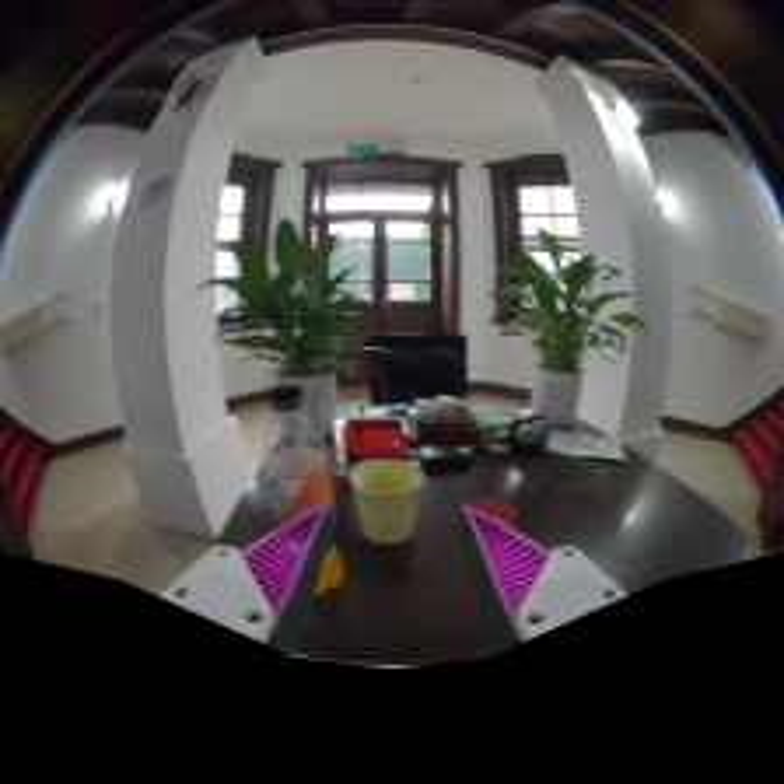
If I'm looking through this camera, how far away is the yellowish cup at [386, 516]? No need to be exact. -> Roughly 15 in.
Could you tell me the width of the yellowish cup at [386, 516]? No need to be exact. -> 3 in
